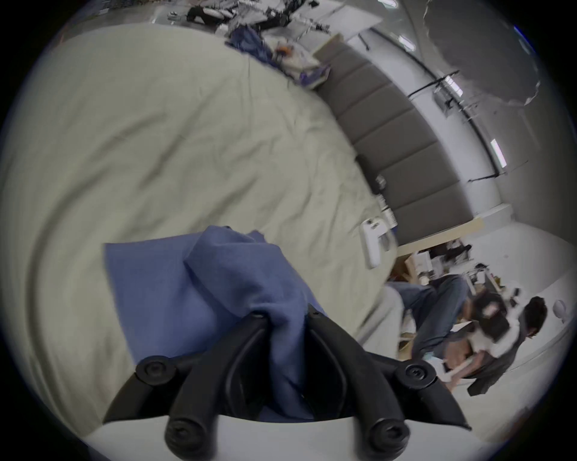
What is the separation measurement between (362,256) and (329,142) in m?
0.350

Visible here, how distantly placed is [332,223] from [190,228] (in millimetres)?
243

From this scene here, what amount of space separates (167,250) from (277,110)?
1.259 ft

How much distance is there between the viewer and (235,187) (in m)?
0.198

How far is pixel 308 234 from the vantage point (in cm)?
25.8

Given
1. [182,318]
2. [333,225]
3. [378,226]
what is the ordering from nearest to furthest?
[182,318]
[333,225]
[378,226]

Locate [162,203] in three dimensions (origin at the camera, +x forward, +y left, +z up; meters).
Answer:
(0.133, 0.120, 0.027)

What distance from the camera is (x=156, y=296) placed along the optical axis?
0.320ft

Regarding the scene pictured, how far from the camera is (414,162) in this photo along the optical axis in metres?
0.484

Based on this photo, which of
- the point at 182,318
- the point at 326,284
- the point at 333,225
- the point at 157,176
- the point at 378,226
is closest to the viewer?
the point at 182,318

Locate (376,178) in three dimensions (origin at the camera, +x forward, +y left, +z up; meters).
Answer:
(0.563, -0.324, 0.196)

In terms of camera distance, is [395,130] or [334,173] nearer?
[334,173]

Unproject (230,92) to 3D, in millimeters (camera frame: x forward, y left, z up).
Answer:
(252, 116, 276)

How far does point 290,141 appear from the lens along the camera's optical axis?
0.319 metres

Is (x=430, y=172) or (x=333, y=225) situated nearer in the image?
(x=333, y=225)

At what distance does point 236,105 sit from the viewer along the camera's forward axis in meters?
0.250

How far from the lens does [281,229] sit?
22.6 centimetres

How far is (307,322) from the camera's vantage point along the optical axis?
0.085m

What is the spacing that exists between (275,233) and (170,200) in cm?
12.9

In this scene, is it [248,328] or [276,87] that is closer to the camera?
[248,328]

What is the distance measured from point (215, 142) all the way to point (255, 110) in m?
0.152

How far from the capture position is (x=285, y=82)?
0.469 metres

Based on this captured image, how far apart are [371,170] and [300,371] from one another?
0.669 m
